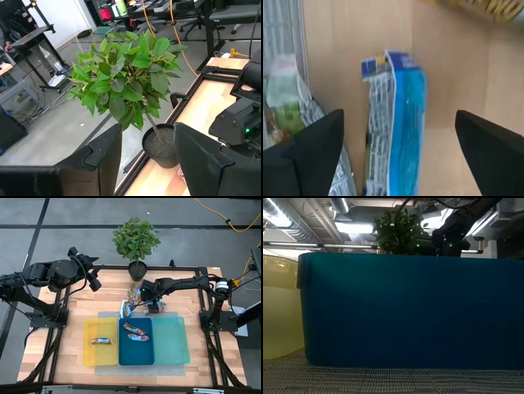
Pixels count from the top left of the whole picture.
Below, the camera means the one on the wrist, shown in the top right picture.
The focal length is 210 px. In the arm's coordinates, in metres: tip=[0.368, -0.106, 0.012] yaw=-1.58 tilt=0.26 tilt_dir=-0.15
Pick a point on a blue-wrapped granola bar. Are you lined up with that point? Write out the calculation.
Blue-wrapped granola bar: pixel (396, 122)
Where the gripper would land: (399, 124)
Error right in the image ≈ -0.002 m
Error up in the image ≈ 0.002 m
Image right, in the arm's axes = (cos(yaw), sin(yaw)) = (cos(-1.58), sin(-1.58)) = (-0.009, -1.000)
Image up, in the arm's axes = (-sin(yaw), cos(yaw)) = (1.000, -0.009)
Move = error right · image right + error up · image up = -0.002 · (-0.009, -1.000) + 0.002 · (1.000, -0.009) = (0.002, 0.002) m
New position = tip + move = (0.368, -0.106) + (0.002, 0.002) = (0.370, -0.104) m
Distance to move = √(0.002² + 0.002²) = 0.003 m
Lined up (within 0.02 m)? 0.003 < 0.02, so yes
